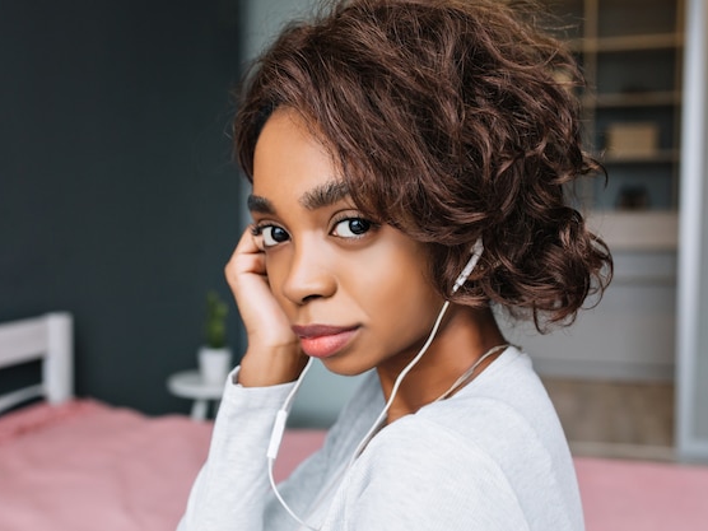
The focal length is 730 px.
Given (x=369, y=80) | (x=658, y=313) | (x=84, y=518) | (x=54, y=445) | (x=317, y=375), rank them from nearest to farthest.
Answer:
(x=369, y=80) < (x=84, y=518) < (x=54, y=445) < (x=317, y=375) < (x=658, y=313)

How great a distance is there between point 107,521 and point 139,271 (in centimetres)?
145

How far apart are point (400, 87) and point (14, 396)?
1.64m

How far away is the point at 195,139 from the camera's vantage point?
297 cm

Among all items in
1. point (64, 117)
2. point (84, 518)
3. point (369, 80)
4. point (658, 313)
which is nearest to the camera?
point (369, 80)

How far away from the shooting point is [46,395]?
2019 millimetres

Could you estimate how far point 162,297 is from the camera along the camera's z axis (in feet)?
9.00

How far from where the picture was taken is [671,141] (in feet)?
15.7

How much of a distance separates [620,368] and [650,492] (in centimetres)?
321

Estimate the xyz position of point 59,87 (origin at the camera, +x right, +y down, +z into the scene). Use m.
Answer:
(-0.83, -0.50, 2.07)

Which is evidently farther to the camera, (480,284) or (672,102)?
(672,102)

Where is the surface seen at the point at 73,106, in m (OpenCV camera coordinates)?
(-0.82, -0.46, 2.14)

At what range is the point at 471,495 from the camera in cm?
51

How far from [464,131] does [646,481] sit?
1.14 meters

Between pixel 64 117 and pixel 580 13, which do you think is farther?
pixel 580 13

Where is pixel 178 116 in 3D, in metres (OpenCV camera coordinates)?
(-0.68, -0.58, 2.85)

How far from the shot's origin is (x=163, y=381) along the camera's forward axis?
9.13ft

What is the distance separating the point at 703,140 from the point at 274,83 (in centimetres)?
265

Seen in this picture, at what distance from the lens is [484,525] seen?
51 centimetres

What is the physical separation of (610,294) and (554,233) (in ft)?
13.1

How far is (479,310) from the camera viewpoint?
72 cm

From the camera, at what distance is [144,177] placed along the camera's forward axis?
2.58m

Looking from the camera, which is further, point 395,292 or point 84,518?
point 84,518
